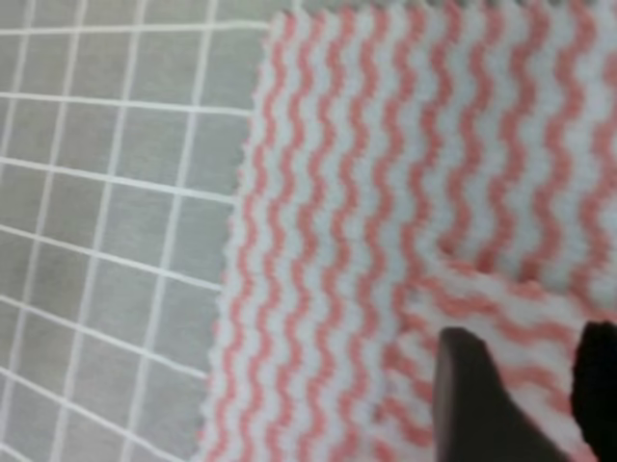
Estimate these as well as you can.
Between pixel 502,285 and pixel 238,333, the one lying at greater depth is pixel 238,333.
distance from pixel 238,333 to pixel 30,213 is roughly 164 millimetres
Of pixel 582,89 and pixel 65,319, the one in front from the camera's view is pixel 582,89.
